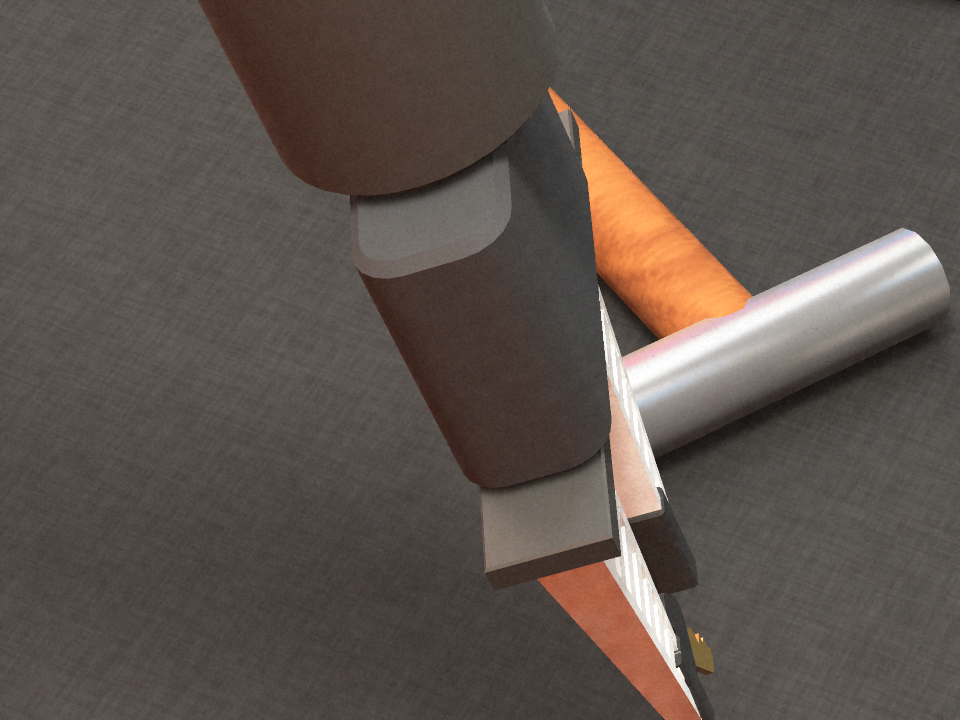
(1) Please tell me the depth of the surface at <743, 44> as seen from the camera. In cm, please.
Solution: 98.3 cm
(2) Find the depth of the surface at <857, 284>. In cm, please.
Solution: 87.9 cm
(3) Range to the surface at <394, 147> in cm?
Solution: 58.6 cm
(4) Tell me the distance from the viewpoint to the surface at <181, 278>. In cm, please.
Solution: 91.9 cm
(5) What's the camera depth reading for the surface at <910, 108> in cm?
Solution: 96.4 cm
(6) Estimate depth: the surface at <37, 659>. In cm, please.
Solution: 82.9 cm
